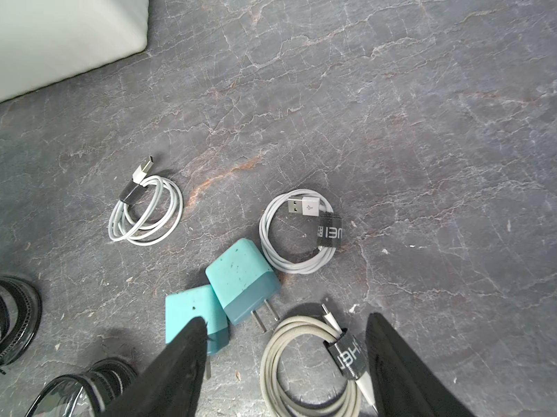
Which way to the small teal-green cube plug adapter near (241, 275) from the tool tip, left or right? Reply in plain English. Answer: Confirmed: left.
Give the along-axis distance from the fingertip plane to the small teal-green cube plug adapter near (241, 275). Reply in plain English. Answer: 69 millimeters ahead.
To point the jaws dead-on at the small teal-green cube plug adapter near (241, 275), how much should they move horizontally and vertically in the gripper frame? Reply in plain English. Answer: Move 32 millimeters to the left and 34 millimeters down.
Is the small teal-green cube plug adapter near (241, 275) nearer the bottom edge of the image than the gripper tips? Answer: No.
